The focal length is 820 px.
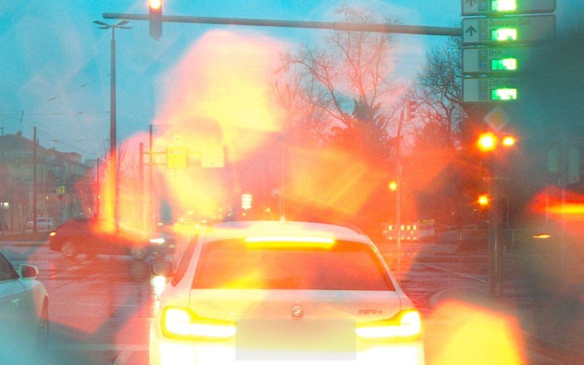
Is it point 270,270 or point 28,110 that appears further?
point 28,110

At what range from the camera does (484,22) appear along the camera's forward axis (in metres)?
16.8

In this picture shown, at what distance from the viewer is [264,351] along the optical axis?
485cm

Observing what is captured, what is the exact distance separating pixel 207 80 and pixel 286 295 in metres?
64.9

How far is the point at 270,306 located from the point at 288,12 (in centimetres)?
165

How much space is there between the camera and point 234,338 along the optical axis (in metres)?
4.84

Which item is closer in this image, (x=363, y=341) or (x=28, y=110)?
(x=363, y=341)

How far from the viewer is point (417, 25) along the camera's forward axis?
1688 centimetres

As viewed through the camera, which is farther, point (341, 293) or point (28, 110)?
point (28, 110)

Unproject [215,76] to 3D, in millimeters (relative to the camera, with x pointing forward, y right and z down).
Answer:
(68819, -6414, -8474)

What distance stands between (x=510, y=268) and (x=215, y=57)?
65.1m

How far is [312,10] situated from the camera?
4967mm

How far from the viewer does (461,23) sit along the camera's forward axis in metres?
16.8

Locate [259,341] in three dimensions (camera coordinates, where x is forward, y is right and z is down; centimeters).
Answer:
(485, -20, 90)

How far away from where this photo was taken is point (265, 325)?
4.87 m

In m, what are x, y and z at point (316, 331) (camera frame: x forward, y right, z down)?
(4.89, 0.15, 0.85)

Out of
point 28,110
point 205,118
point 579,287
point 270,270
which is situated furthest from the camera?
point 205,118

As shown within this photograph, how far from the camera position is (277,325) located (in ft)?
16.0

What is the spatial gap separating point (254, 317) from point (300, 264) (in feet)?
1.37

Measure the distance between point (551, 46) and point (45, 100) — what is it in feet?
119

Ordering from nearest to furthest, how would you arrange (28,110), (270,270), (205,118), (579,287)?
(270,270), (579,287), (28,110), (205,118)

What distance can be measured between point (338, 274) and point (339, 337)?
14.2 inches

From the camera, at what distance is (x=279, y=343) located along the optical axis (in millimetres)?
4829
